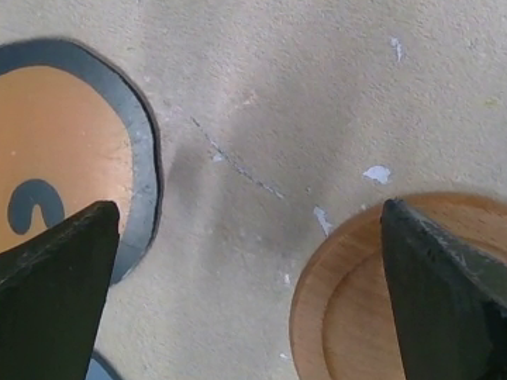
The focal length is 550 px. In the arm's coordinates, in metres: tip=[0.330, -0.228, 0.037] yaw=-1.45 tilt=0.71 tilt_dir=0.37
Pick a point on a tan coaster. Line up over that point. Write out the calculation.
Tan coaster: pixel (349, 330)
Where the gripper would land: (264, 194)
Gap right in the image ≈ 0.027 m
Gap up in the image ≈ -0.040 m
Image right, in the arm's axes = (cos(yaw), sin(yaw)) = (cos(-1.45), sin(-1.45)) = (0.121, -0.993)
Image up, in the arm's axes = (-sin(yaw), cos(yaw)) = (0.993, 0.121)
Move = gap right * image right + gap up * image up = 0.027 * (0.121, -0.993) + (-0.040) * (0.993, 0.121) = (-0.036, -0.032) m
Target = tip + move = (0.330, -0.228) + (-0.036, -0.032) = (0.294, -0.260) m
Distance to move = sqrt((-0.036)^2 + (-0.032)^2) = 0.048 m
Already lined up (within 0.02 m)? 0.048 >= 0.02, so no
